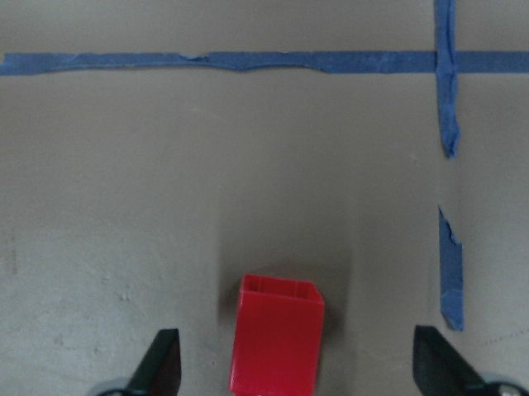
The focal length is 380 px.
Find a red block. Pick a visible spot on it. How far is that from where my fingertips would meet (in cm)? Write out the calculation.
Where the fingertips would meet: pixel (294, 336), depth ≈ 16.0 cm
Red block: pixel (278, 343), depth ≈ 13.8 cm
Forward = object depth - fingertip depth = 13.8 - 16.0 = -2.2 cm
Right of the fingertips ≈ -0.7 cm
Down from the fingertips ≈ -0.5 cm
Straight-line distance = √(forward² + right² + down²) = √((-2.2)² + (-0.7)² + (-0.5)²) = 2.4 cm
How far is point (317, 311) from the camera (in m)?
0.139
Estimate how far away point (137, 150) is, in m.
0.169
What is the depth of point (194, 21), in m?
0.169
